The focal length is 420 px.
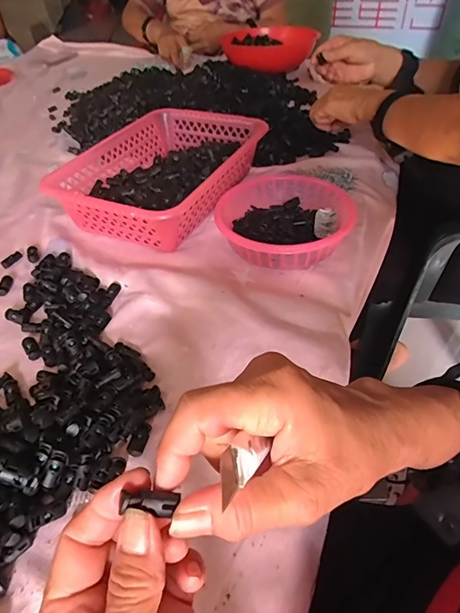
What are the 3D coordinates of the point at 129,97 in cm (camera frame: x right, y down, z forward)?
(-18.5, -38.4, 77.7)

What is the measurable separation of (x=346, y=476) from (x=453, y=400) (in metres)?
0.11

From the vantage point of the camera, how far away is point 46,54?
1243 mm

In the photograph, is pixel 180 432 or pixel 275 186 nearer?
pixel 180 432

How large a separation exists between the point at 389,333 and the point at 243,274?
1.122ft

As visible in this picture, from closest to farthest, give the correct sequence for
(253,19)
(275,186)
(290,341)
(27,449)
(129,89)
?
(27,449) → (290,341) → (275,186) → (129,89) → (253,19)

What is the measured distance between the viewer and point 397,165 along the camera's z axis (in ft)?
2.18

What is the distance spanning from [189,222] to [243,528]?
41.2 centimetres

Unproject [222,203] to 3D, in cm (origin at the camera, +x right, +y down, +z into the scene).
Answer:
(-1.0, -13.6, 55.4)

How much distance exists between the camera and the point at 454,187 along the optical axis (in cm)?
59.8

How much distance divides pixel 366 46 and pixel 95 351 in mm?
685

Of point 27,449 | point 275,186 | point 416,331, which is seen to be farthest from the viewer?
point 416,331

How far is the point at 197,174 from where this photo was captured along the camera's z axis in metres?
0.62

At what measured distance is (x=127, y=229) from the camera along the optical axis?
0.53 m

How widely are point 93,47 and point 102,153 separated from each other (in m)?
0.81

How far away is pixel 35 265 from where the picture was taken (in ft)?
1.75

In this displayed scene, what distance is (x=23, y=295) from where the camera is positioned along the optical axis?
19.36 inches

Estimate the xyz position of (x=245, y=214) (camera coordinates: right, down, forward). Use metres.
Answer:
(0.021, -0.127, 0.582)

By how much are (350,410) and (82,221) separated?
0.46 meters

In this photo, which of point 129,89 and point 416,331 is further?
point 416,331

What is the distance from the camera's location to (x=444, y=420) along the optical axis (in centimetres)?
24.8

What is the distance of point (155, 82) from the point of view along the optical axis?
809 millimetres

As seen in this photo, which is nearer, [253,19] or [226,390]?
[226,390]
